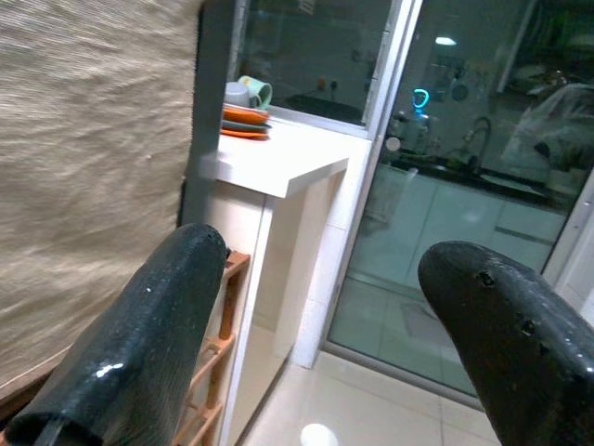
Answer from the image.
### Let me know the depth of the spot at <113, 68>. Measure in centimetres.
about 28.9 centimeters

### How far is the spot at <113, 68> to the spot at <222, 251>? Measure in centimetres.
about 25.8 centimeters

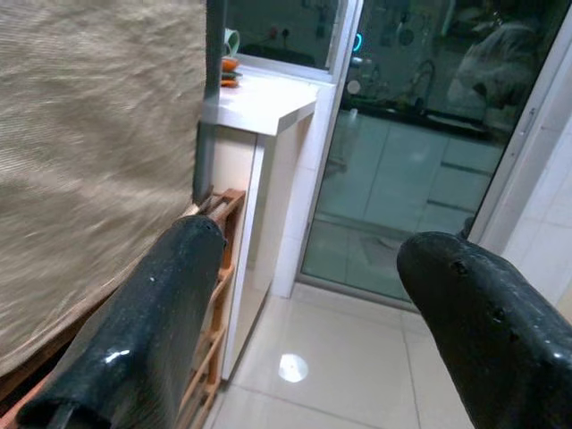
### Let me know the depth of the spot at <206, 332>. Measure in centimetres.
about 78.6 centimeters

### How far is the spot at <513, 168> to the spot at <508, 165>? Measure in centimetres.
about 2.0 centimeters

